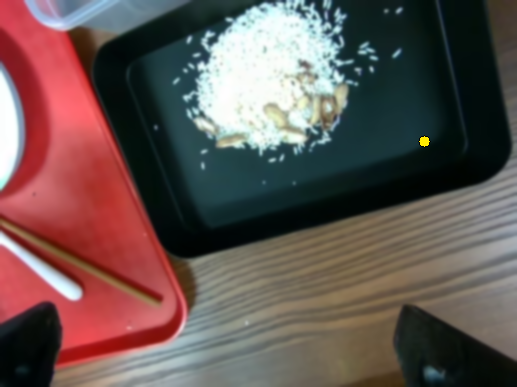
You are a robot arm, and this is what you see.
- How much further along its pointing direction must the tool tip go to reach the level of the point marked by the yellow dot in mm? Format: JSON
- {"value_mm": 196}
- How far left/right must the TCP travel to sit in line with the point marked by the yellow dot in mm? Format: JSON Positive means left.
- {"left_mm": -155}
